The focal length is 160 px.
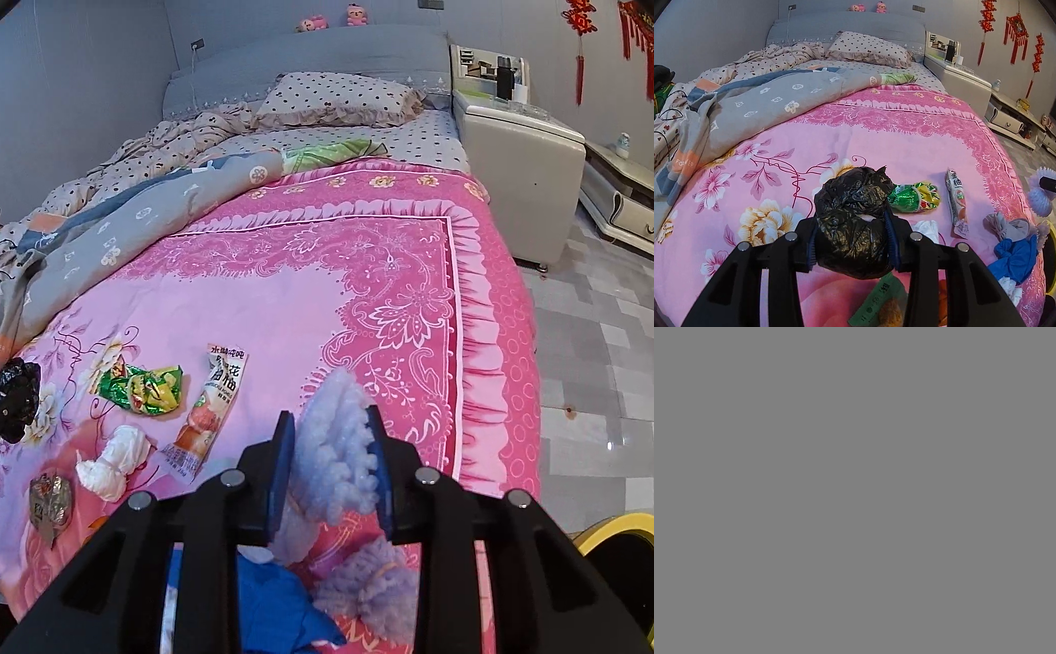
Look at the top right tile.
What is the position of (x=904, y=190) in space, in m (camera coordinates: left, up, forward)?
(-0.069, -0.037, 0.218)

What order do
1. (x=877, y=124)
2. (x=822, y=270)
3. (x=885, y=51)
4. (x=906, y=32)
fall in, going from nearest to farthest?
(x=822, y=270) → (x=877, y=124) → (x=885, y=51) → (x=906, y=32)

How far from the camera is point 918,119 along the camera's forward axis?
0.44 m

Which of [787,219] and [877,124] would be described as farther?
[877,124]

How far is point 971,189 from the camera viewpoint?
0.851 feet

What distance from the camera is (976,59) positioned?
1446 millimetres

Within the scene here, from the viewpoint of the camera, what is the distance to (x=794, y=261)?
0.06 metres

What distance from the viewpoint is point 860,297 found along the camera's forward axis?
140 millimetres

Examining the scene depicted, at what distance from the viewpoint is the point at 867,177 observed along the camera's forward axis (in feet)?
0.36

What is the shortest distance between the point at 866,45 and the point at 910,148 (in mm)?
1388

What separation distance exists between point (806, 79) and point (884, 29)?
58.23 inches

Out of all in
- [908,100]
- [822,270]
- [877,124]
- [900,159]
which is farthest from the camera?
[908,100]

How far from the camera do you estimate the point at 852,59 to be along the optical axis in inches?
49.57

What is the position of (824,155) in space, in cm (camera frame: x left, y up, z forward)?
(6.1, 1.7, 32.0)

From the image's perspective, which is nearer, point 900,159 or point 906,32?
point 900,159

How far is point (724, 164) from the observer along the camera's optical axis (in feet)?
0.91

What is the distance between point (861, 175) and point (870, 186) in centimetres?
1.1

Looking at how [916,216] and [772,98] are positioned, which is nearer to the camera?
[916,216]

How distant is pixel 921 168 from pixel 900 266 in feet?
0.88

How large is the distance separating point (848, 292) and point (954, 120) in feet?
1.70

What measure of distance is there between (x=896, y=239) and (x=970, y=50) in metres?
2.58

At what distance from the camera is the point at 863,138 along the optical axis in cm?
36.5

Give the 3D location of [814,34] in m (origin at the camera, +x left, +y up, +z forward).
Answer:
(0.481, 1.526, 1.436)
